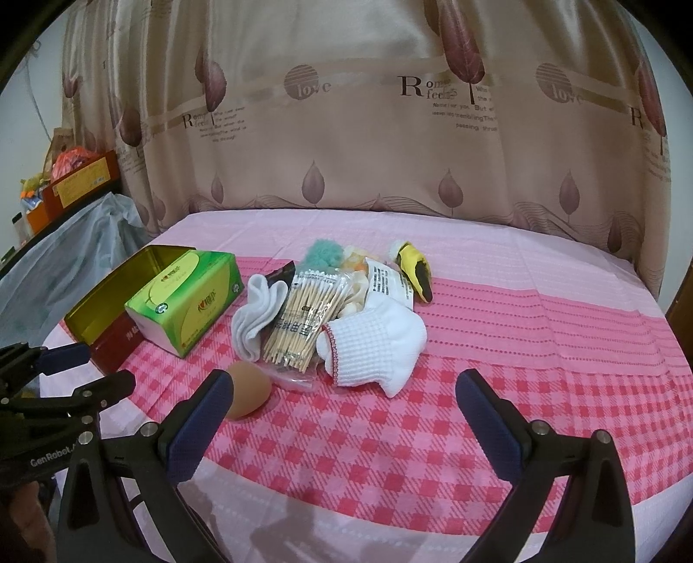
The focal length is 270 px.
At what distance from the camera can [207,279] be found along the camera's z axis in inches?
10.96

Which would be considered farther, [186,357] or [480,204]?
[480,204]

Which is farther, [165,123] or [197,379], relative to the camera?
[165,123]

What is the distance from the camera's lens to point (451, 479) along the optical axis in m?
0.148

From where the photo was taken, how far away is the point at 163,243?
1.773ft

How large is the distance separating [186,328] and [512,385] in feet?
1.110

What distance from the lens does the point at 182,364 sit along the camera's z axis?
251 mm

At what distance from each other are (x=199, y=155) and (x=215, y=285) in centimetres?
51.6

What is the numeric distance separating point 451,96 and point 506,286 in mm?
310

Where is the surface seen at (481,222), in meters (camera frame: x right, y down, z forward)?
(0.268, -0.140, 0.467)

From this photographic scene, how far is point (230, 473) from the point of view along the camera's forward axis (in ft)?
0.527

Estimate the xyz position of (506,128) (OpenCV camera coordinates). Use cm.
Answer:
(28.3, -29.1, 34.0)

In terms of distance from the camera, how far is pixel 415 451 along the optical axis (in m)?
0.172

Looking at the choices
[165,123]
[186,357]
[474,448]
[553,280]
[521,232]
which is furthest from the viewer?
[165,123]

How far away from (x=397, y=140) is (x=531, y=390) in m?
0.448

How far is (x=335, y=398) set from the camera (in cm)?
21.7

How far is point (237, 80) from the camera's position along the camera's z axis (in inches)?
16.26
